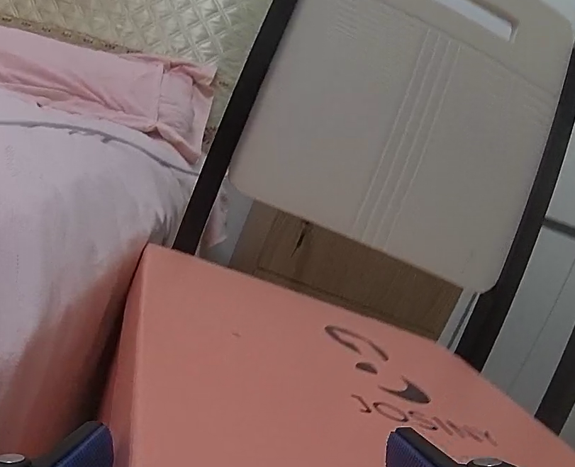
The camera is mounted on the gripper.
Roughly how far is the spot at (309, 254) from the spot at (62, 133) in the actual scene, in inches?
23.0 inches
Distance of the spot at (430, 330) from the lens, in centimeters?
102.1 centimeters
